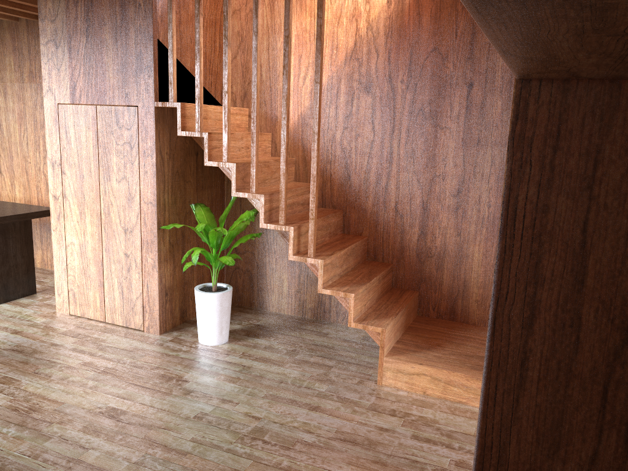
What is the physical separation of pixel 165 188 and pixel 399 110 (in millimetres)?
1681

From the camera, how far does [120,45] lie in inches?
139

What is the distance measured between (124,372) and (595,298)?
3.29m

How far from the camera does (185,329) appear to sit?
12.9ft

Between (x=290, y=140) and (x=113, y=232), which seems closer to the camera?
(x=113, y=232)

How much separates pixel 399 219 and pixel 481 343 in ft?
3.31

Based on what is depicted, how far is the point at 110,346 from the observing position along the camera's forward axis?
3597 mm

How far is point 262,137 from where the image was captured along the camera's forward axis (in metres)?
4.01

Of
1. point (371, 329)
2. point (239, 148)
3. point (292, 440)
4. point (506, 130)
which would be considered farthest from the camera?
point (239, 148)

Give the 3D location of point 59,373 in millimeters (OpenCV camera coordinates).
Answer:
(-1547, 790, 3191)

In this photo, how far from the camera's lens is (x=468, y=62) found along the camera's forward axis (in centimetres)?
349

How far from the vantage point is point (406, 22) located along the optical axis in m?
3.60

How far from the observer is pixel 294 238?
329cm

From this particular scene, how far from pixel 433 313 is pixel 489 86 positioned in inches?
62.4

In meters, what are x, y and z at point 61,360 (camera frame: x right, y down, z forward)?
(-1.62, 0.75, 3.36)

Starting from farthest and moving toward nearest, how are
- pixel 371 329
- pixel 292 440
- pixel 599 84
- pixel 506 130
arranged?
1. pixel 506 130
2. pixel 371 329
3. pixel 292 440
4. pixel 599 84

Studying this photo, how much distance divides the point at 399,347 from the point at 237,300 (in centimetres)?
168

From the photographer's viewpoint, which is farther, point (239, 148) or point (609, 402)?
point (239, 148)

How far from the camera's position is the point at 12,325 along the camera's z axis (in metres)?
3.87

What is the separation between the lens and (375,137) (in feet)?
12.5

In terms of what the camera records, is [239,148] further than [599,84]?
Yes

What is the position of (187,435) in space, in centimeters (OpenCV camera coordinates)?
(-65, 95, 262)

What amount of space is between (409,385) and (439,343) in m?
0.41
